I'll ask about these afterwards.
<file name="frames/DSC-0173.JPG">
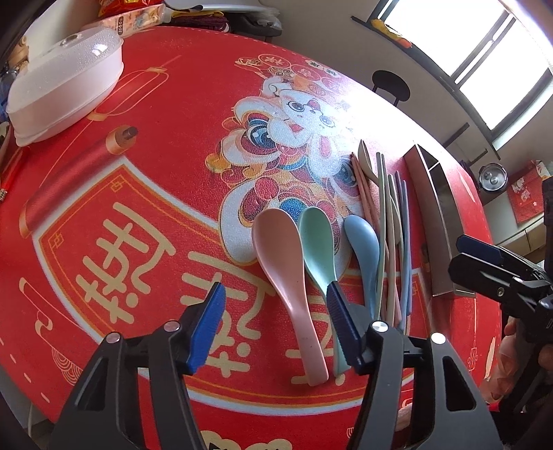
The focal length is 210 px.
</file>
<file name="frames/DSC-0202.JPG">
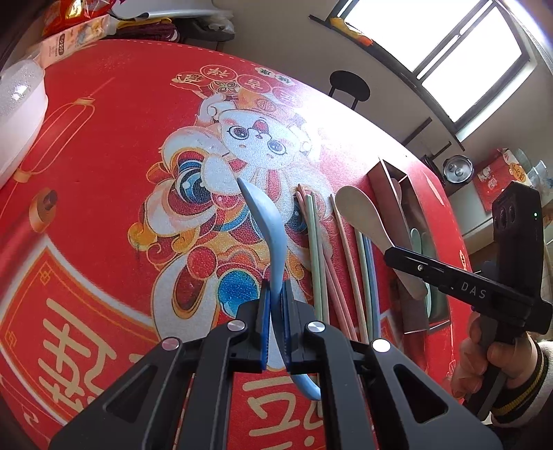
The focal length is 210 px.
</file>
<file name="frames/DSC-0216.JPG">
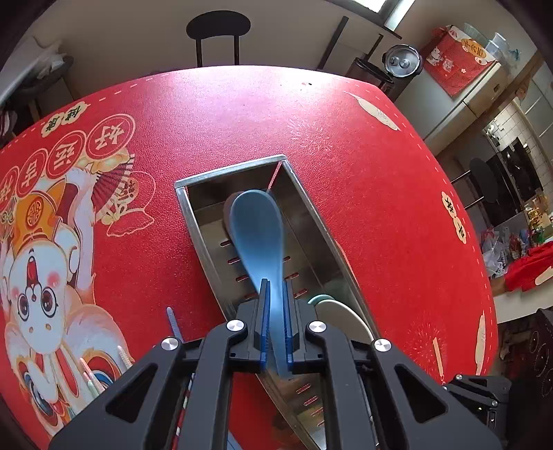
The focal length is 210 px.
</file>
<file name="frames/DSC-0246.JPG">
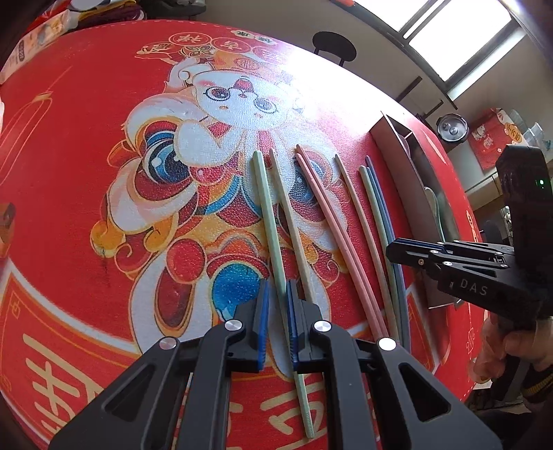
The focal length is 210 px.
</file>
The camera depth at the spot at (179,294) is 11.0 cm.
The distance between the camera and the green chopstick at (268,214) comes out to 15.1 cm.
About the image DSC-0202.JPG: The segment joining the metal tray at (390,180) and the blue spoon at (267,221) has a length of 26.5 cm.
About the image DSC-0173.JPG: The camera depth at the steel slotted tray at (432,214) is 25.5 cm.
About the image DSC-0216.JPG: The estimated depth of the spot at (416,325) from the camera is 19.9 cm.
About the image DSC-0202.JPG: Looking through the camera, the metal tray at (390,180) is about 29.0 cm away.
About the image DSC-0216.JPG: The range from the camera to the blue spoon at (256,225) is 15.1 cm.
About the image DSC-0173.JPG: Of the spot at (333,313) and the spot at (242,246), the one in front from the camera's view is the spot at (333,313).
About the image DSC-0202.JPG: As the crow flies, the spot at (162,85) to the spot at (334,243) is 34.0 cm.
